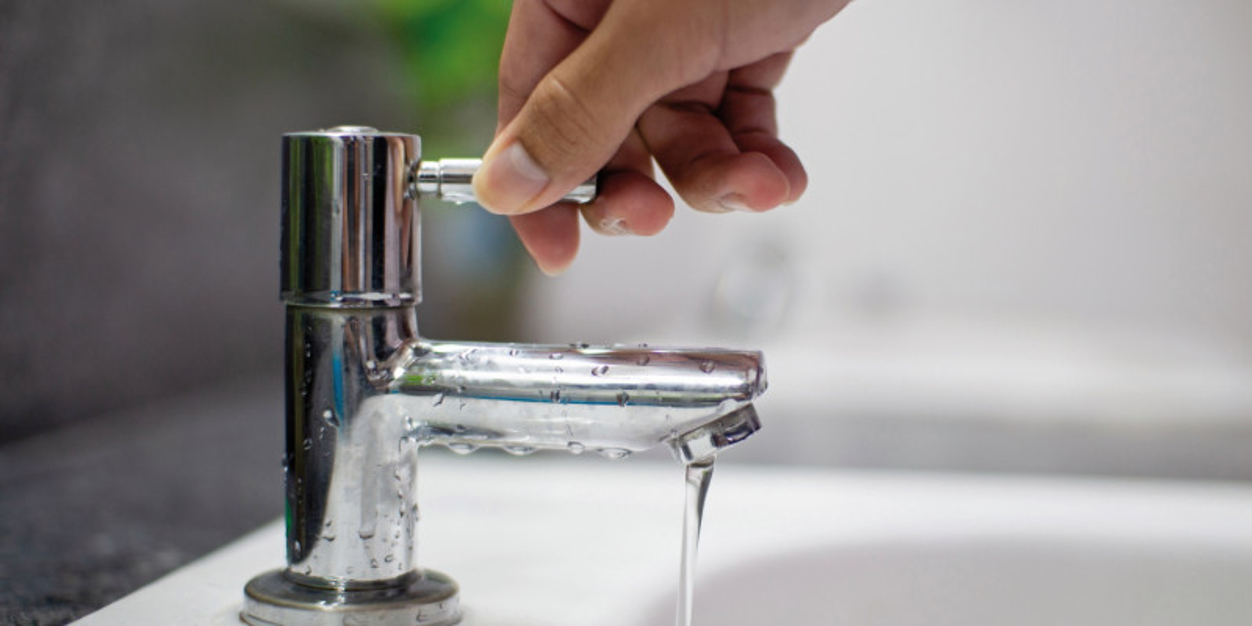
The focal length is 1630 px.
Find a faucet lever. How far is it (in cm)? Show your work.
Position in the image: (464, 182)
Edges: (415, 177), (595, 193)
Size in pixels = sqrt((595 - 415)^2 + (193 - 177)^2) = 181 px
True size ≈ 5.4 cm
Distance from the camera = focal length * true size / size in pixels = 1630 * 5.4 / 181 = 48.6 cm
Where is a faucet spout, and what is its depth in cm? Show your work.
Position in the image: (570, 393)
Edges: (392, 396), (764, 387)
Size in pixels = sqrt((764 - 392)^2 + (396 - 387)^2) = 372 px
True size ≈ 10.7 cm
Distance from the camera = focal length * true size / size in pixels = 1630 * 10.7 / 372 = 46.9 cm
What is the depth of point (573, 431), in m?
0.47
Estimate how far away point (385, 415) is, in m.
0.48
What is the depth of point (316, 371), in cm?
48.1
